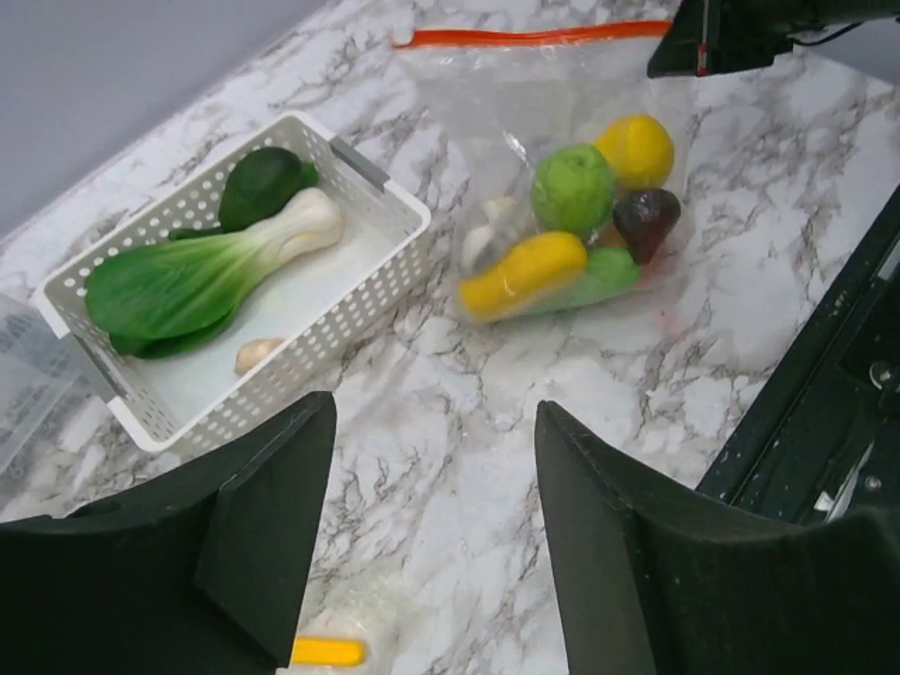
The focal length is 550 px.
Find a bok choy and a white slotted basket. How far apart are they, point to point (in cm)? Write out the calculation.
Bok choy: at (163, 298), depth ≈ 47.8 cm
White slotted basket: at (186, 401), depth ≈ 50.3 cm
Offset across the image ≈ 9.3 cm
Depth offset = 50.3 - 47.8 = 2.5 cm
Distance = sqrt(offset across the image^2 + depth offset^2) = sqrt(9.3^2 + 2.5^2) = 9.6 cm
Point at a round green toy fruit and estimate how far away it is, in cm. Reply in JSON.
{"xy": [573, 186], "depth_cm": 42.9}
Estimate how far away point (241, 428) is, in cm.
47.4
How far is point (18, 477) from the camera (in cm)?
48.4
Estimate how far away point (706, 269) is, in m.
0.533
